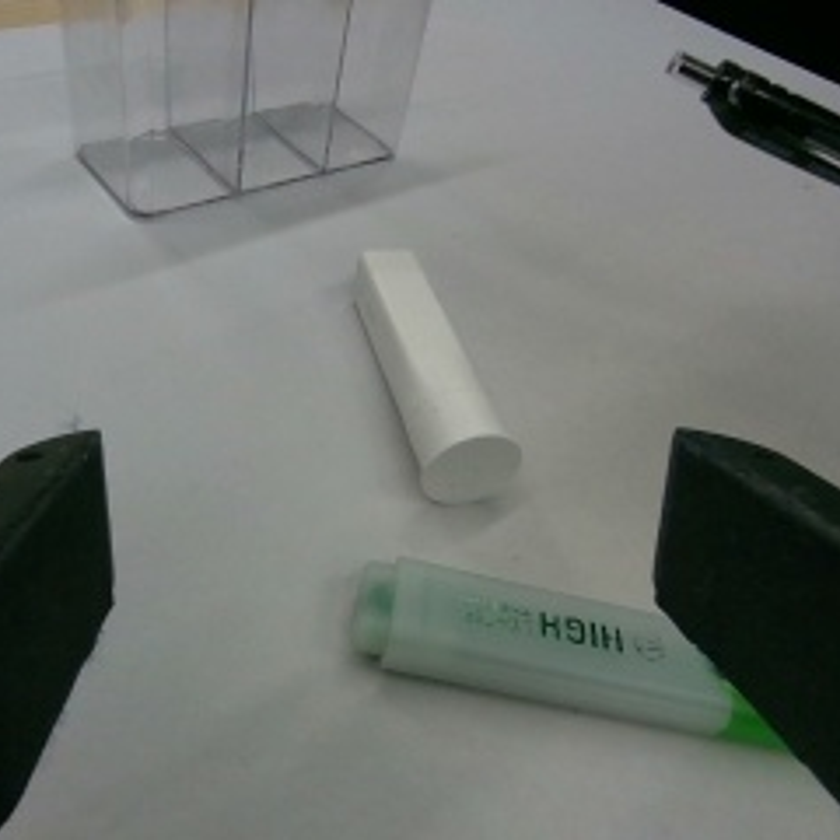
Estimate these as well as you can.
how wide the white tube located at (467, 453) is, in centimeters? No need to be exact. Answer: 2 centimeters
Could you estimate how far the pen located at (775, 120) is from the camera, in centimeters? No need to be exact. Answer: I'd say 19 centimeters.
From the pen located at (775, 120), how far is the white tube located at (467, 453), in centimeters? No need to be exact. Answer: About 11 centimeters, straight-line.
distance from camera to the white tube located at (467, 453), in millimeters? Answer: That's 191 millimeters.
